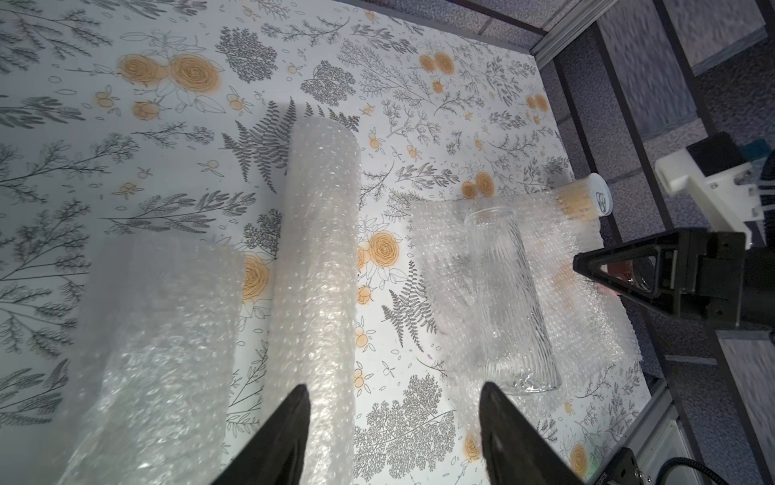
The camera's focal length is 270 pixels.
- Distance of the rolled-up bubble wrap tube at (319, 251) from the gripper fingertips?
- about 14.5 cm
